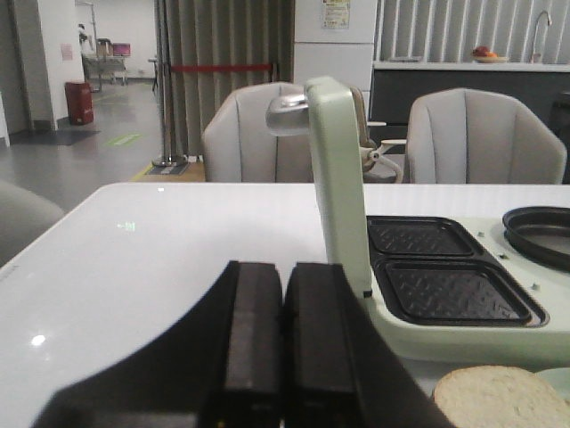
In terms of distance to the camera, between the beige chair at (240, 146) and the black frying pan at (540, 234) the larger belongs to the beige chair.
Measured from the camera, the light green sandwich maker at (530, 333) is 36.2 cm away.
